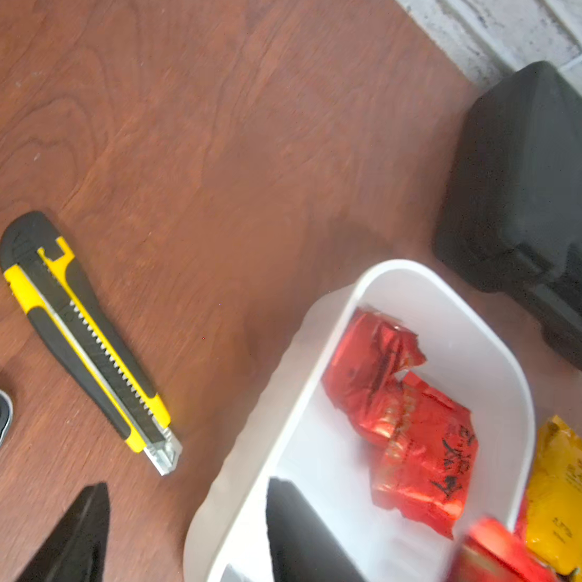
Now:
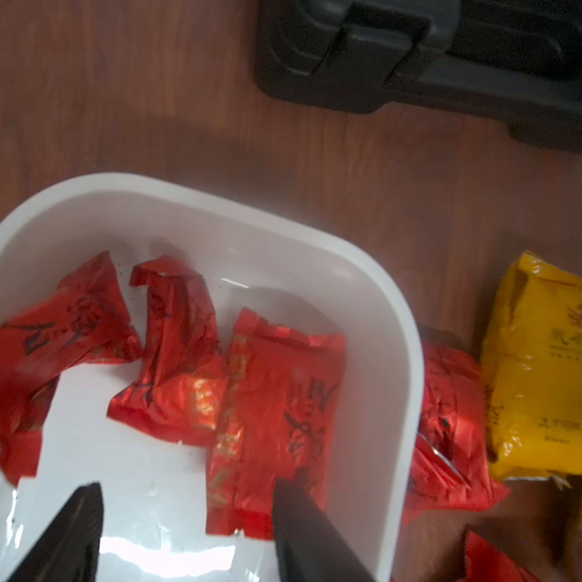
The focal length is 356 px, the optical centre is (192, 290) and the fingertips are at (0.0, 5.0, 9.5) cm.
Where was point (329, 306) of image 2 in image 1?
[465, 389]
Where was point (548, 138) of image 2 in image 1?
[570, 351]
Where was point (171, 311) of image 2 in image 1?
[396, 350]
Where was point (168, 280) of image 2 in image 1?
[397, 332]
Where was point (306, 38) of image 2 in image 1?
[492, 244]
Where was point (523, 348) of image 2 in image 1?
[550, 468]
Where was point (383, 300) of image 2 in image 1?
[520, 391]
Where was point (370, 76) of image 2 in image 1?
[508, 275]
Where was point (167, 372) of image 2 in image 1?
[382, 385]
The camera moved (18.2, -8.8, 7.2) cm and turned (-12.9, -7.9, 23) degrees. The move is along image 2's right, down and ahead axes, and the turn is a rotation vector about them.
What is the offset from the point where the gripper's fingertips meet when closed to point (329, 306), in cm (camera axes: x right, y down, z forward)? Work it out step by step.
Same point in image 1: (465, 389)
Lens distortion: small
Without the rotation = (465, 389) rotated by (12.9, 7.9, -23) degrees = (555, 177)
Parallax in x = 555 - 329 = 226 px
Pixels from centre = 555 - 192 = 363 px
Depth = (focal length * move right - pixels from centre * move ahead) / parallax = (356 * 18.2 - 363 * 7.2) / 226 = (6479.2 - 2613.6) / 226 = 3865.6 / 226 = 17.1 cm
Right of the camera = (x - centre x) * depth / focal length = (329 - 192) * 17.1 / 356 = 6.6 cm
Down from the camera = (y - centre y) * depth / focal length = (306 - 290) * 17.1 / 356 = 0.8 cm
Offset = (right, down, depth) - fingertips = (6.6, 0.8, 17.1) - (0.0, 5.0, 9.5) = (6.6, -4.2, 7.6) cm
Would closing now pinch that exact spot? no
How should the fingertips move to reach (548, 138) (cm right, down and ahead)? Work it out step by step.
Same point in image 1: (570, 351)
Lens distortion: small
Without the rotation = (570, 351) rotated by (12.9, 7.9, -23) degrees = (686, 77)
Parallax in x = 686 - 548 = 138 px
Pixels from centre = 686 - 192 = 494 px
Depth = (focal length * move right - pixels from centre * move ahead) / parallax = (356 * 18.2 - 494 * 7.2) / 138 = (6479.2 - 3556.8) / 138 = 2922.4 / 138 = 21.2 cm
Right of the camera ≈ 21.3 cm
Down from the camera ≈ -8.5 cm
Offset = (right, down, depth) - fingertips = (21.3, -8.5, 21.2) - (0.0, 5.0, 9.5) = (21.3, -13.5, 11.7) cm
Would closing now pinch that exact spot? no
